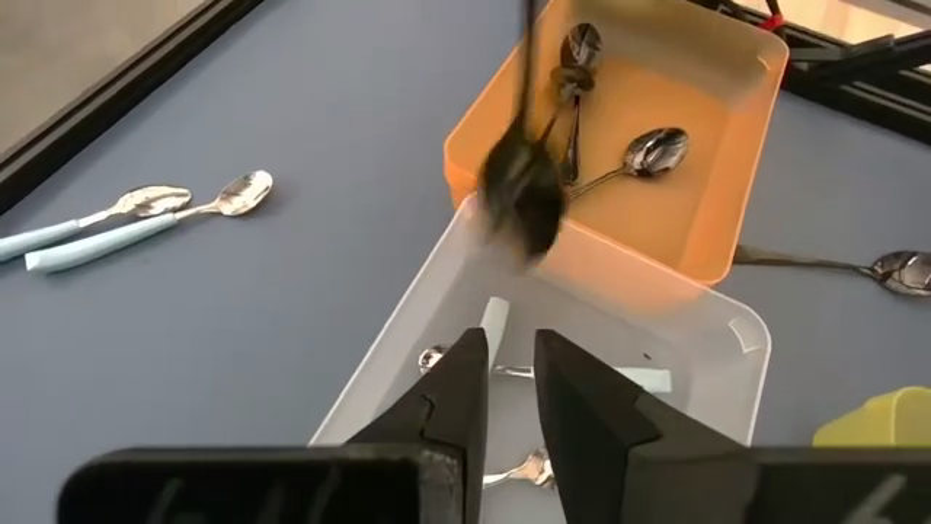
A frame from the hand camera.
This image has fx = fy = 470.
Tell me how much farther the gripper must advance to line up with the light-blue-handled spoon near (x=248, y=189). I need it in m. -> 0.236 metres ahead.
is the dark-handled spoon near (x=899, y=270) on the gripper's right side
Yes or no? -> yes
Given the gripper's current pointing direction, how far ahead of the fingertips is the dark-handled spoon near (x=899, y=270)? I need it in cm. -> About 22.6 centimetres along the axis.
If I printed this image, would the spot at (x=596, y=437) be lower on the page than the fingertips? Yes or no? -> Yes.
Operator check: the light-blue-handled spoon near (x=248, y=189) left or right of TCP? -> Left, that's it.
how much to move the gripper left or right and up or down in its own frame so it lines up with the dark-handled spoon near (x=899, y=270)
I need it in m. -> The gripper should go 0.306 metres right and 0.064 metres down.
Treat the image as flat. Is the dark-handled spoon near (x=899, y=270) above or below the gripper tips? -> The dark-handled spoon near (x=899, y=270) appears above the gripper tips in the image.
